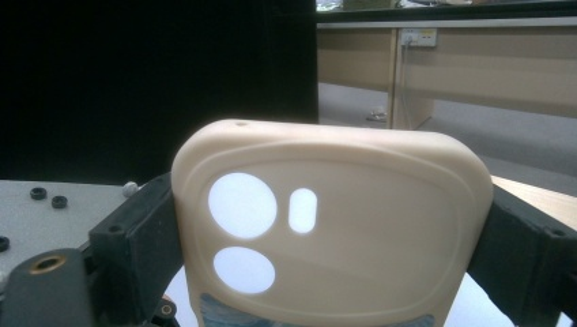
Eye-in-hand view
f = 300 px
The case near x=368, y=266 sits 8 cm from the camera.
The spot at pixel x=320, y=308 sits 8 cm from the camera.
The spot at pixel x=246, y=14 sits 129 cm from the camera.
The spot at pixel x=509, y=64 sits 128 cm from the camera.
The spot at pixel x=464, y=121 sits 203 cm from the camera.
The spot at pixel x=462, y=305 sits 24 cm from the camera.
